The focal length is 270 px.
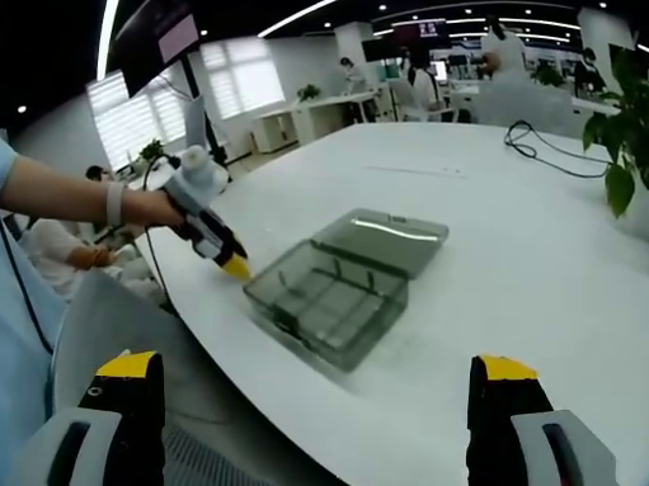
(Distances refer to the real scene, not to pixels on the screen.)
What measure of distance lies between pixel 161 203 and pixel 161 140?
4597 mm

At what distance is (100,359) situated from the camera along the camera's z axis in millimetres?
167

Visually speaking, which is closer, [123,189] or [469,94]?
[123,189]

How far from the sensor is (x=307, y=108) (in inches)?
137.08

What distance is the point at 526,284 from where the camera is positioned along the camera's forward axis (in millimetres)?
253

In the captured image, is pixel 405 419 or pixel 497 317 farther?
pixel 497 317

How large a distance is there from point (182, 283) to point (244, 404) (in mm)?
274

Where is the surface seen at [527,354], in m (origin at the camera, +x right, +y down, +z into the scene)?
(0.196, 0.108, 0.186)

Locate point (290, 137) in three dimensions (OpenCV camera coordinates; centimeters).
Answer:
(-62.5, -194.3, 465.6)

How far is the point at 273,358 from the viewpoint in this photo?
0.875ft

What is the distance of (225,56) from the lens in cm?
390.0

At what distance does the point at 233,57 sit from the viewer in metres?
4.000

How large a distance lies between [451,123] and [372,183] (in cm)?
69.0

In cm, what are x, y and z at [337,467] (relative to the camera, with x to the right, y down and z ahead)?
(1.1, 17.8, 15.7)

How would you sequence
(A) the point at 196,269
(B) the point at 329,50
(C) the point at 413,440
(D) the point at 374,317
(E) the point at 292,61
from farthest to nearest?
1. (B) the point at 329,50
2. (E) the point at 292,61
3. (A) the point at 196,269
4. (D) the point at 374,317
5. (C) the point at 413,440

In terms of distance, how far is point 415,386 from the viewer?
0.673ft

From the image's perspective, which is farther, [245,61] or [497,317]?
[245,61]

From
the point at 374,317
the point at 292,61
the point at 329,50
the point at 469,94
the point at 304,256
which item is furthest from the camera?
the point at 329,50

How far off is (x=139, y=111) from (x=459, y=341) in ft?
16.475

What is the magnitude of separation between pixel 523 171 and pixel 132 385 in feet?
2.334

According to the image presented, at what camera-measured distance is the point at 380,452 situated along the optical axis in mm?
162

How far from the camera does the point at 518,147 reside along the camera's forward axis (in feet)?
2.005

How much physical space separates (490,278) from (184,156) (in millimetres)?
405
